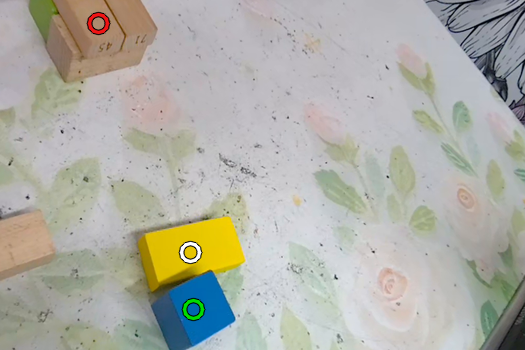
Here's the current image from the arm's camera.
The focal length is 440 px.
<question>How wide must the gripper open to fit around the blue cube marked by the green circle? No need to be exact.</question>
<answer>4 cm</answer>
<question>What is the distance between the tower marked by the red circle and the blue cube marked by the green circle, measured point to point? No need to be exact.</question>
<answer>17 cm</answer>
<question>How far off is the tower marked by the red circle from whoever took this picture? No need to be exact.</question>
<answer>27 cm</answer>
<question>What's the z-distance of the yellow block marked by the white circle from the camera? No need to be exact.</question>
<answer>26 cm</answer>
